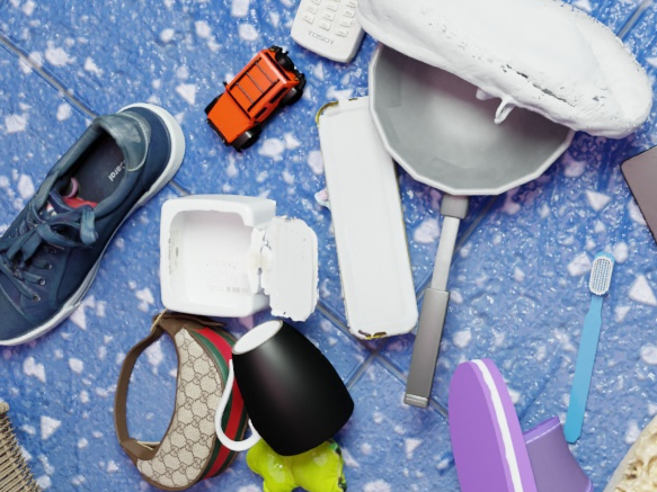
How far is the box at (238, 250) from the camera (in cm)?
91.7
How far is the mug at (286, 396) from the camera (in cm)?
90.3
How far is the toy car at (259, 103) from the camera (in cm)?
91.1
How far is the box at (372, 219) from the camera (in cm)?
89.0
